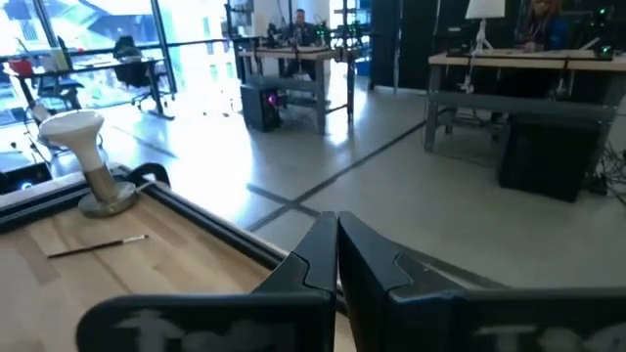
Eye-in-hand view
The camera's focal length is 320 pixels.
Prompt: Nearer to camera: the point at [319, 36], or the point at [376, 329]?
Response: point at [376, 329]

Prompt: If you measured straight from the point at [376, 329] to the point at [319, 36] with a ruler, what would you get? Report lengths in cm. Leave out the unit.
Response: 374

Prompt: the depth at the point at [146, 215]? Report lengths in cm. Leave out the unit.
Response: 56

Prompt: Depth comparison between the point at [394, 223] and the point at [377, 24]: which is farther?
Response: point at [377, 24]

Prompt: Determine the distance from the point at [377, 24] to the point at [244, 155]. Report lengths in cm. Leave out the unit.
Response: 302

